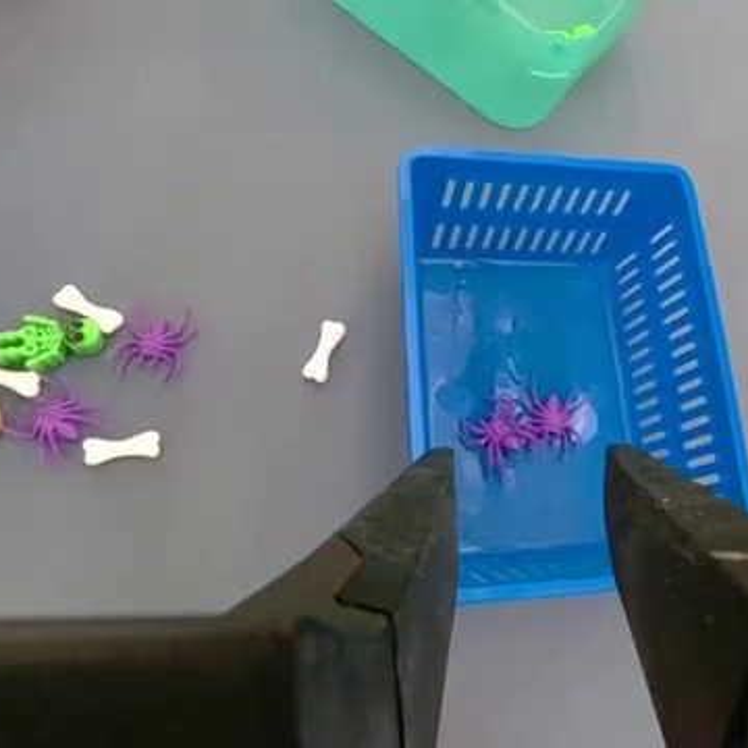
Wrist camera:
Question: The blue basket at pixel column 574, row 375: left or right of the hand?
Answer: right

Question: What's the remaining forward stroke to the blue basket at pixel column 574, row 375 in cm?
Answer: 16.9 cm

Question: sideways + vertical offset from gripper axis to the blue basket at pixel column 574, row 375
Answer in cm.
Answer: right: 3.6 cm; down: 4.5 cm

